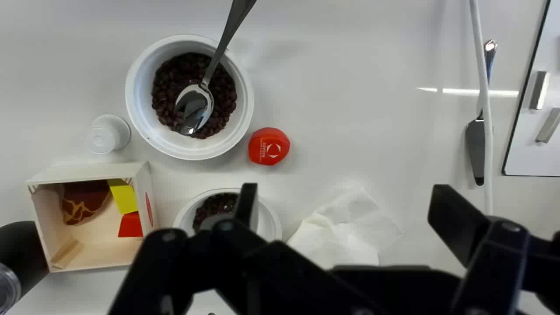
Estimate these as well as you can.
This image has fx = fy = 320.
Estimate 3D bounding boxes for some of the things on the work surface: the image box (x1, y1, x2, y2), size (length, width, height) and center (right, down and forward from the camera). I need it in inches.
- white bowl: [125, 35, 254, 160], [6.1, 6.0, 2.4], [-4.5, -3.0, 16.8] in

